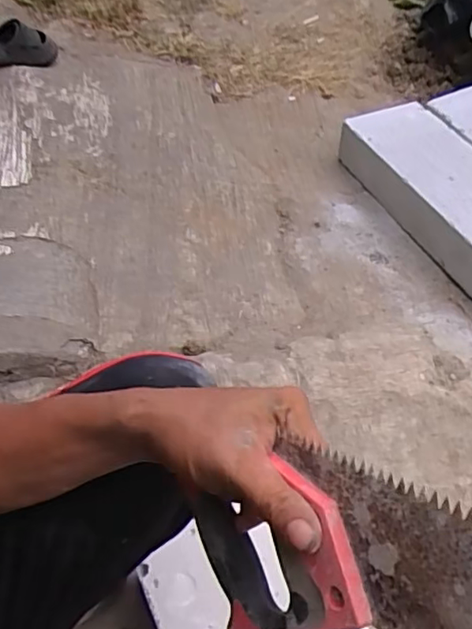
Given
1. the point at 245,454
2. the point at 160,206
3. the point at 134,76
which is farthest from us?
the point at 134,76

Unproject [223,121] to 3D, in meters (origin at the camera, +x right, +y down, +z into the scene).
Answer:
(-0.027, -0.435, 1.318)

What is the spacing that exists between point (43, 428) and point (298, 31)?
1.421m

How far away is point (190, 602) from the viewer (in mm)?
599

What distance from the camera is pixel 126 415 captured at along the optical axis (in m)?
0.350

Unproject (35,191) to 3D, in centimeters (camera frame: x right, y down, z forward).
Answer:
(-35.3, -21.7, 103.5)

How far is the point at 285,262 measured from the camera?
110.0 cm

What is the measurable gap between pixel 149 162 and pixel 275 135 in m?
0.336

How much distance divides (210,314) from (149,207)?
0.891 feet

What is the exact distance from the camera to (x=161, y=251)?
1039mm

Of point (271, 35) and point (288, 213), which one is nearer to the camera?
point (288, 213)

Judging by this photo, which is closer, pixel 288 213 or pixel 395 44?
pixel 288 213

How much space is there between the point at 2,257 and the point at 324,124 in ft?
2.717

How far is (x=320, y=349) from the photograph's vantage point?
3.102 ft

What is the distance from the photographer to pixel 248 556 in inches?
14.04

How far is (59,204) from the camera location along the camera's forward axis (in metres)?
1.028

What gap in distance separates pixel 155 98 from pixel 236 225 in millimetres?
356

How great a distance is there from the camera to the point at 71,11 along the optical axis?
1.447 meters

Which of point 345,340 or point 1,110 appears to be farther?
point 1,110

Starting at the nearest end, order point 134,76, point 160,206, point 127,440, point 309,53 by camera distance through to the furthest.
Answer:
1. point 127,440
2. point 160,206
3. point 134,76
4. point 309,53

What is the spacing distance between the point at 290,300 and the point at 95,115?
55.4 cm

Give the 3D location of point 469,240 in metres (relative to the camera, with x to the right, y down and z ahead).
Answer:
(0.407, -0.130, 1.004)

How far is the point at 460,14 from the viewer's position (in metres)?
1.402
